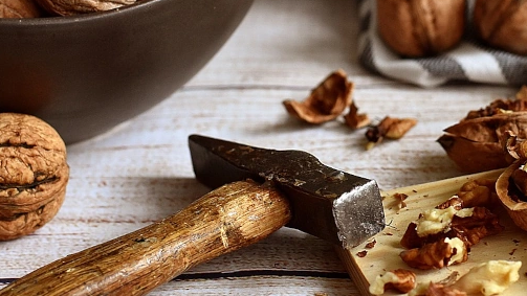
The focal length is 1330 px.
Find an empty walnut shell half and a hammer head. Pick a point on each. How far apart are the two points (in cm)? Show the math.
Empty walnut shell half: pixel (492, 138), depth ≈ 52.5 cm
Hammer head: pixel (301, 185), depth ≈ 48.0 cm
Offset across the image ≈ 7.4 cm
Depth offset = 52.5 − 48.0 = 4.5 cm
Distance = √(offset across the image² + depth offset²) = √(7.4² + 4.5²) = 8.7 cm
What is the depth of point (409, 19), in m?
0.62
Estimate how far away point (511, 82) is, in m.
0.60
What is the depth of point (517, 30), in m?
0.61
